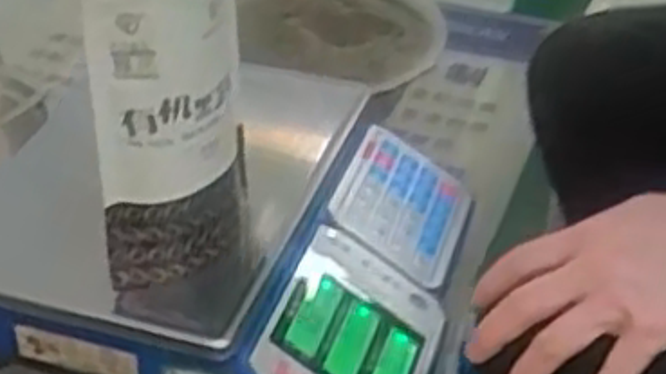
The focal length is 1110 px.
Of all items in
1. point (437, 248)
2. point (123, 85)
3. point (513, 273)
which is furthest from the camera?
point (437, 248)

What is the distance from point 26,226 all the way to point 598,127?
22.09 inches

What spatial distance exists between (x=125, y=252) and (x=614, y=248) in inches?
10.95

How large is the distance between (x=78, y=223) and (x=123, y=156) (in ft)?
1.640

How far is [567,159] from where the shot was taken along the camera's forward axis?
1.077 m

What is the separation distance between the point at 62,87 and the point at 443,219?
1.385 feet

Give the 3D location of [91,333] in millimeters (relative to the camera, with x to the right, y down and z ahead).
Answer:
(-147, 89, 670)

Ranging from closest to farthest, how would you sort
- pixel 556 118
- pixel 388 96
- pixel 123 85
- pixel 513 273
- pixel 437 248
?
pixel 123 85 < pixel 513 273 < pixel 437 248 < pixel 388 96 < pixel 556 118

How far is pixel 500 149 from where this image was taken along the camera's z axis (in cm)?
104.4

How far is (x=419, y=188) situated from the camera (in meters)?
0.849

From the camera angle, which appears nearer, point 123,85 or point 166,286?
point 123,85

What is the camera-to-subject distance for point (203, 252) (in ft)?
2.224

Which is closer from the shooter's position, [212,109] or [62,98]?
[212,109]

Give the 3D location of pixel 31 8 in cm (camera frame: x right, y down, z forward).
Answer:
(-38.0, -22.5, 137.4)

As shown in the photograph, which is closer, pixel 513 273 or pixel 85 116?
pixel 513 273

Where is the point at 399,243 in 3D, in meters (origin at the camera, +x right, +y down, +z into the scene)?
(0.047, 0.040, 0.805)

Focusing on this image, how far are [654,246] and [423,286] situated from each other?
0.633 feet

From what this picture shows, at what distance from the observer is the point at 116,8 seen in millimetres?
560

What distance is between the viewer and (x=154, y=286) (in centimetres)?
67.5

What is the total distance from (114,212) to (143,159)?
0.137 feet

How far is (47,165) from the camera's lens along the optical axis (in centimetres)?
108.6

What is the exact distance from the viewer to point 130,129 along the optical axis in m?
0.604

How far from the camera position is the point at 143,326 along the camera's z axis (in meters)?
0.650
